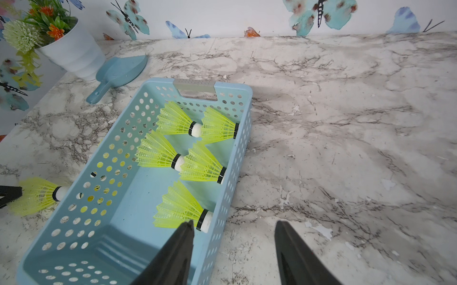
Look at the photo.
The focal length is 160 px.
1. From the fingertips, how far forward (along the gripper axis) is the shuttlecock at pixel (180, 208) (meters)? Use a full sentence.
Counting only the direction the gripper points, the shuttlecock at pixel (180, 208) is ahead of the jaw tips by 0.091 m.
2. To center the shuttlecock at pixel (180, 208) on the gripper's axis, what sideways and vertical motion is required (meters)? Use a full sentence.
The in-plane displacement from the gripper axis to the shuttlecock at pixel (180, 208) amounts to 0.068 m to the left and 0.083 m down.
